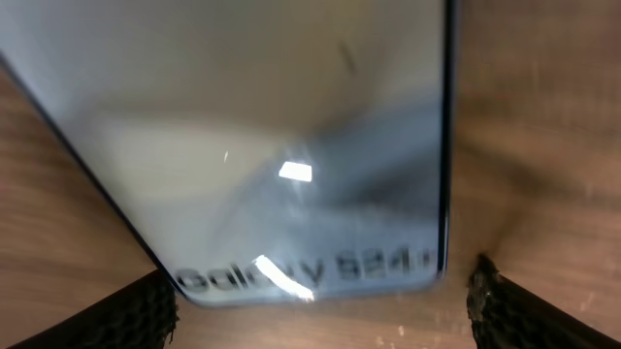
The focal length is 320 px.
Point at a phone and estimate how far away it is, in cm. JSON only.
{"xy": [292, 127], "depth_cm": 6.7}
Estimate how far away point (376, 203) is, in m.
0.078
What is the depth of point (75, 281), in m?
0.105
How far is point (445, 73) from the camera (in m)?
0.060
